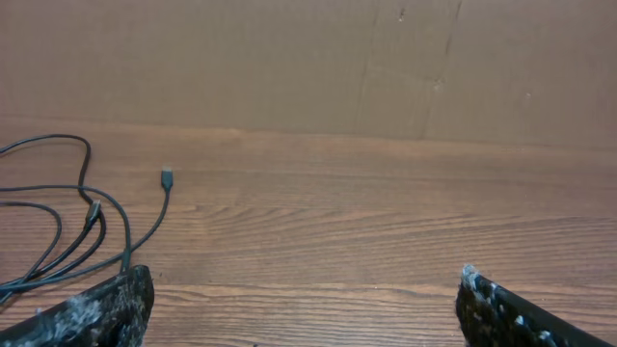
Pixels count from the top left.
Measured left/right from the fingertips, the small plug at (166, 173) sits 19.2cm left.
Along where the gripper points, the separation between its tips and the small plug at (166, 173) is 30.5cm.
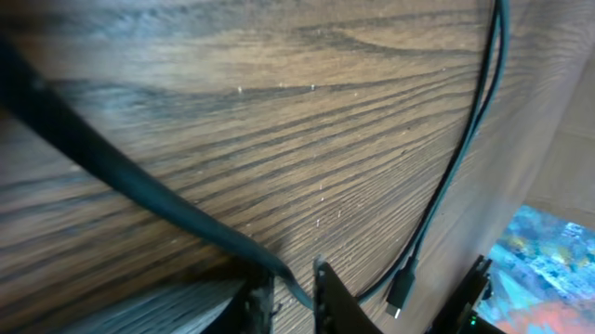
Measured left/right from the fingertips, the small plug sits 7.2cm right.
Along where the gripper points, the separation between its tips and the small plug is 7.7cm.
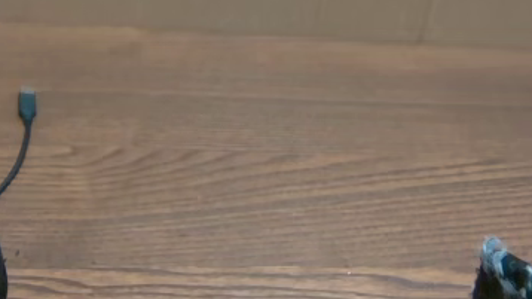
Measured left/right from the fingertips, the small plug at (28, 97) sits 18.9cm left.
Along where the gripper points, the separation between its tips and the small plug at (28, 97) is 30.5cm.
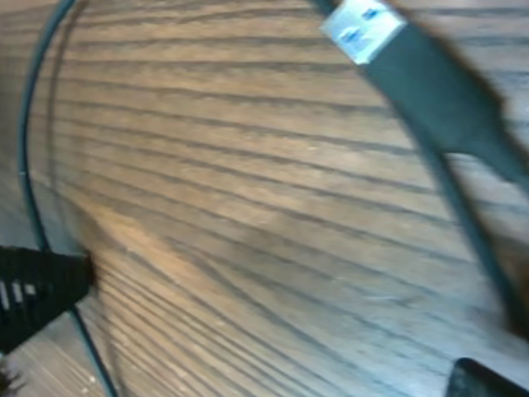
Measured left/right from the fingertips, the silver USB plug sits 2.7cm right.
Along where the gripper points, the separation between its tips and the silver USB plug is 3.6cm.
